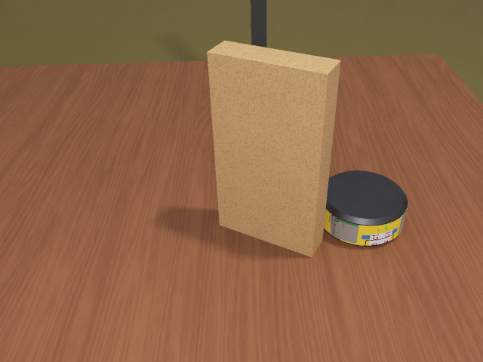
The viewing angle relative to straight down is 54 degrees.
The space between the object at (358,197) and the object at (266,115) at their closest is 0.8 centimetres.
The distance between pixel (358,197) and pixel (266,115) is 14.0 centimetres.
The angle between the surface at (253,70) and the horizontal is 90 degrees.
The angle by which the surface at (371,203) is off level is 0 degrees.
